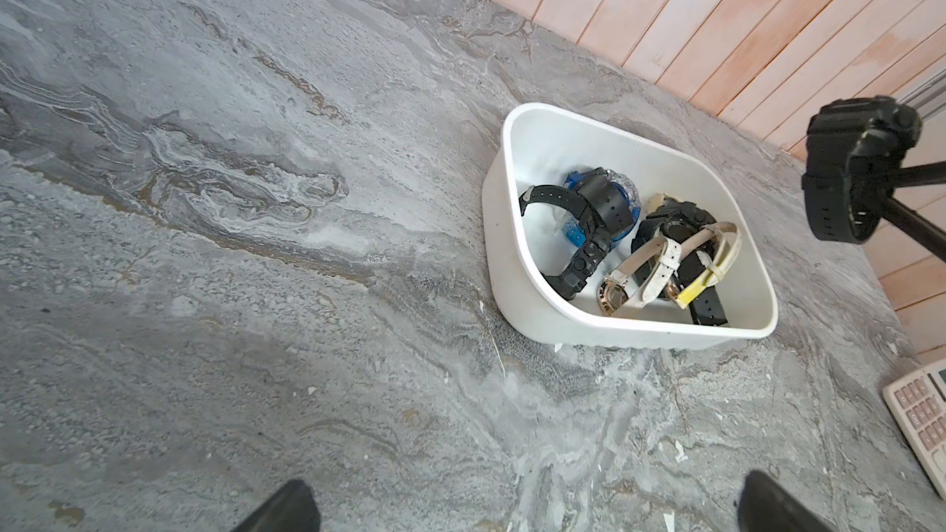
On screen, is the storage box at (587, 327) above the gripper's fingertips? Yes
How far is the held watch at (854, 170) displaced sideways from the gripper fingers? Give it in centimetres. Right: 18.3cm
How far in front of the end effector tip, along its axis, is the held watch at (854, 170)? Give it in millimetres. 169mm
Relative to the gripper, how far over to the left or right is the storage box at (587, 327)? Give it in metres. Right: 0.034m
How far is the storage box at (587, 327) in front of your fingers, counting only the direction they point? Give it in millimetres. 136mm
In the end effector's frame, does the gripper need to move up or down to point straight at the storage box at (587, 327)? Down
